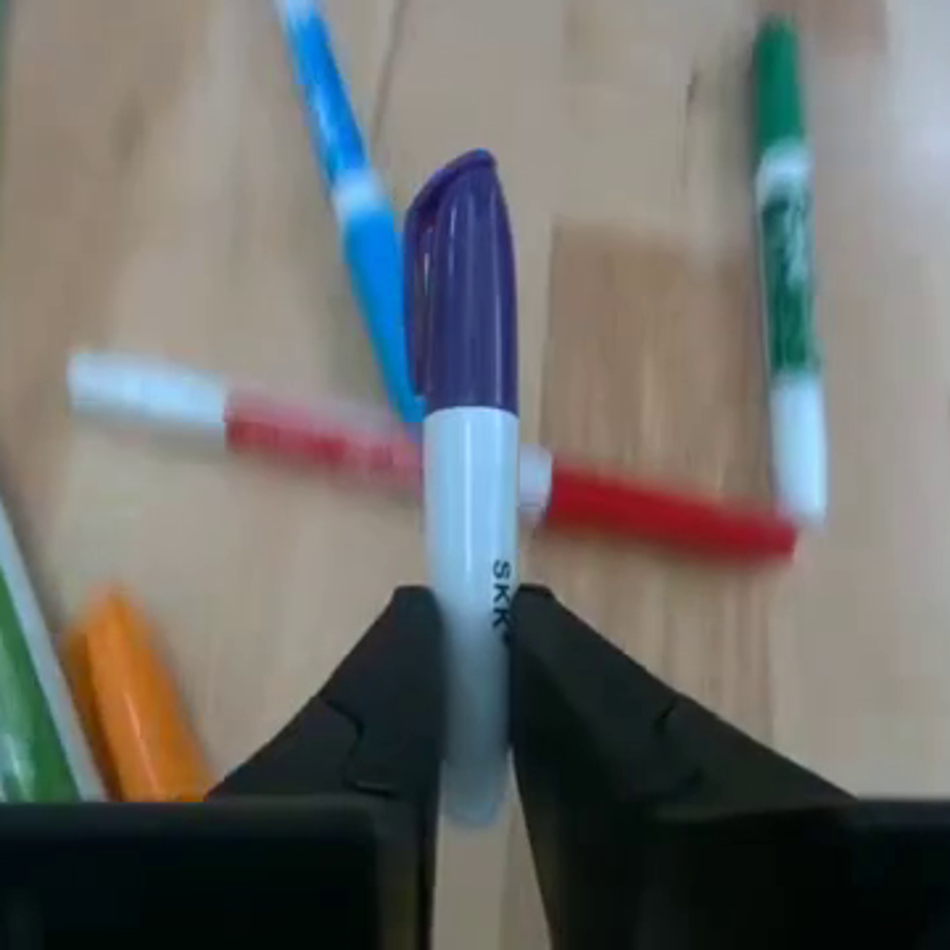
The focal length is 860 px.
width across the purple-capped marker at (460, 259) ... 11 mm
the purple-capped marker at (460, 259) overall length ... 85 mm
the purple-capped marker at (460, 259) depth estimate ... 111 mm
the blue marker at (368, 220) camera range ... 176 mm
